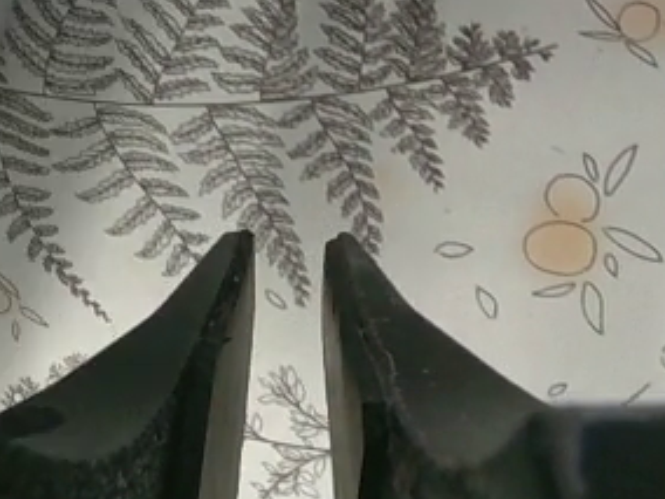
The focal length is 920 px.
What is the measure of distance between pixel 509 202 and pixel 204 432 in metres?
0.102

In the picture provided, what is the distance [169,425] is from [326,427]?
12.6 centimetres

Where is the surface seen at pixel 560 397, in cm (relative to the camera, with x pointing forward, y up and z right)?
(18.3, -2.8, 4.4)

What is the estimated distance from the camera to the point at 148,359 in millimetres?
93

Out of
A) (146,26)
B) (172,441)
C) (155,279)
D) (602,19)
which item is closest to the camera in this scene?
(172,441)

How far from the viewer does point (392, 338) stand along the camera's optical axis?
0.100m

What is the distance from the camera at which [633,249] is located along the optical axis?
0.167 m

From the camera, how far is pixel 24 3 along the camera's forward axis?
6.95 inches

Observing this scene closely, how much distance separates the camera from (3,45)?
0.595ft

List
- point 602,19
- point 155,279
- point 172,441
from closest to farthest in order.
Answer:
point 172,441 < point 602,19 < point 155,279

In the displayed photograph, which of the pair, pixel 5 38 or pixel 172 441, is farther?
pixel 5 38

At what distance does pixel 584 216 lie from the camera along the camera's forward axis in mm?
167

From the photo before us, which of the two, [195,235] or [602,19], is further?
[195,235]

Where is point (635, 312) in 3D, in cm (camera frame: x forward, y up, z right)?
(17.2, -1.1, 5.5)

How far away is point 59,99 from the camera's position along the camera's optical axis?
0.602 ft

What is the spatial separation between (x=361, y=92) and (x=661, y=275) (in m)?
0.063

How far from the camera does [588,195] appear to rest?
165 millimetres

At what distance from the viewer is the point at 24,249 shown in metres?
0.201

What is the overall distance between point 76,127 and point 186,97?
0.086 feet

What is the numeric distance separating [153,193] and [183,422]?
11.4 centimetres

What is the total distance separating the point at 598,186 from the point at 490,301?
1.20 inches

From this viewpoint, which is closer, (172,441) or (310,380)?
(172,441)

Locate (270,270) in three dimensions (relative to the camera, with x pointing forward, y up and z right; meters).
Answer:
(0.187, -0.004, -0.013)
